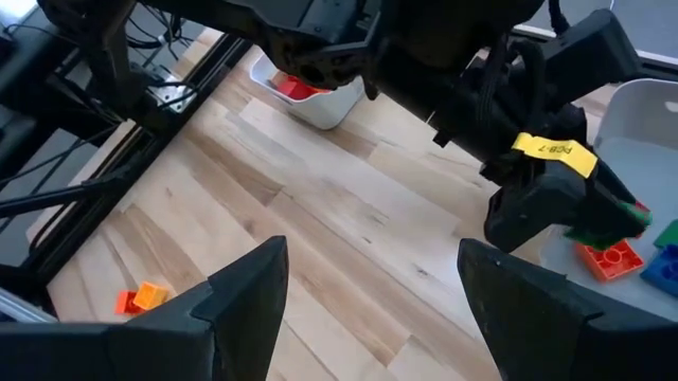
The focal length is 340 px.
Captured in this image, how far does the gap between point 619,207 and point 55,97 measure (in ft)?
3.521

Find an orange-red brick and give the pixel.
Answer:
(609, 255)

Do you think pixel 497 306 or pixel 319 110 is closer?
pixel 497 306

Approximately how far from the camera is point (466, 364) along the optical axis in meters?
0.327

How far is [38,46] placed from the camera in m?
0.748

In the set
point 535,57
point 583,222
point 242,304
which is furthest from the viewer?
point 583,222

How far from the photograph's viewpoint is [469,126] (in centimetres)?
23.2

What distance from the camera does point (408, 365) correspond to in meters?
0.346

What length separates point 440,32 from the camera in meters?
0.185

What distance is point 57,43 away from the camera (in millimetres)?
763

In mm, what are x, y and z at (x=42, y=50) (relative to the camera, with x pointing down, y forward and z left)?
(-316, 752, 666)

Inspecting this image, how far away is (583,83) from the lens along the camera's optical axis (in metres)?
0.212

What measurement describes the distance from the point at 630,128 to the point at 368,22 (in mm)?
298

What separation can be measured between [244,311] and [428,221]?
0.350 metres

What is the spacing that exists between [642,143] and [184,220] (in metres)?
0.604

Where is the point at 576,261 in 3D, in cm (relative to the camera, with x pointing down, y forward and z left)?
(6.5, 32.3, -22.1)

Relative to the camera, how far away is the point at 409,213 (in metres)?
0.412

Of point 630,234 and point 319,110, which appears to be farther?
point 319,110
